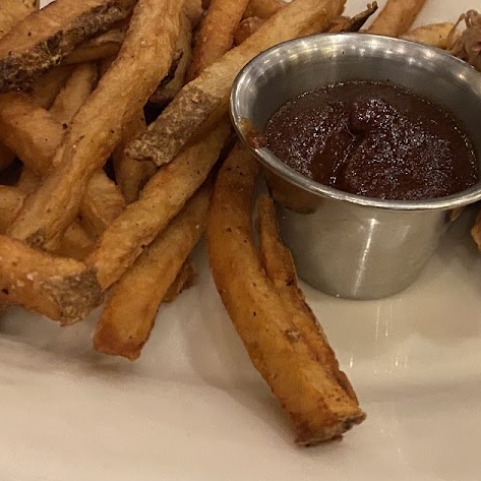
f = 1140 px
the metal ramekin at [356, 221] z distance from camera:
25.0 cm.
